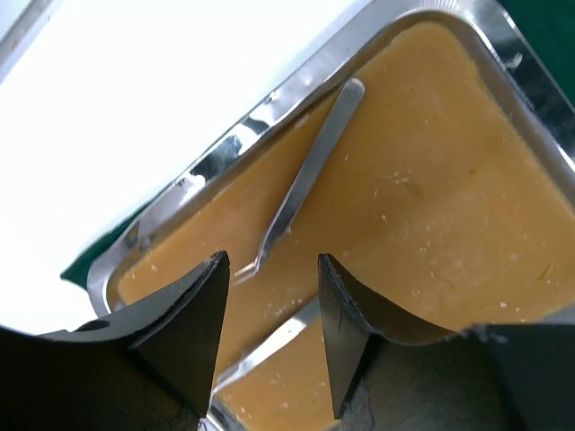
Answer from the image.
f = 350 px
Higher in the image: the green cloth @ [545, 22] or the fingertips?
The green cloth @ [545, 22]
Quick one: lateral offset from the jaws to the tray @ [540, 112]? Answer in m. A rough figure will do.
Right by 0.11m
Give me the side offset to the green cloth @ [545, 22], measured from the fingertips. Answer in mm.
Right by 111mm
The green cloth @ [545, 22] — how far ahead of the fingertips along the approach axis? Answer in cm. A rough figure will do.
7cm
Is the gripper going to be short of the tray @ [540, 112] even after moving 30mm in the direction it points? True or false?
True
